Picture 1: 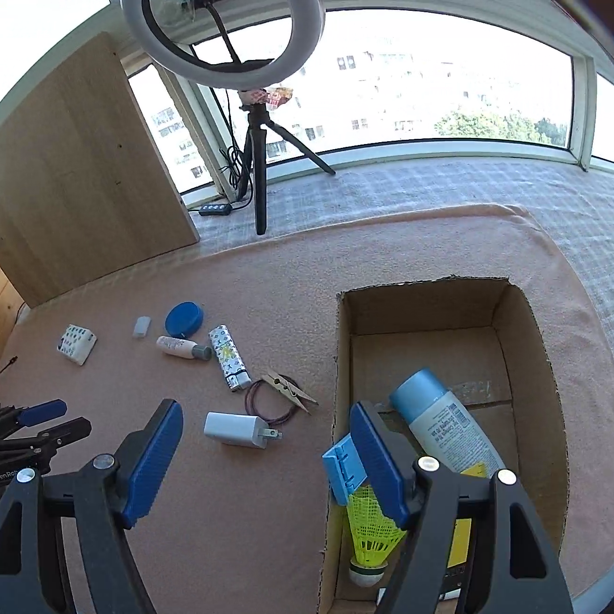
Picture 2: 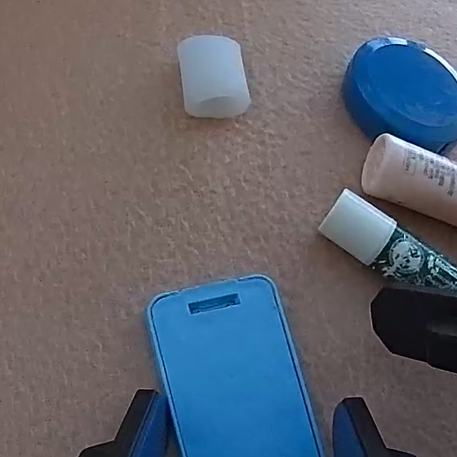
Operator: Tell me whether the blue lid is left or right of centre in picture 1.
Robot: left
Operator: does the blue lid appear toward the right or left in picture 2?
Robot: right
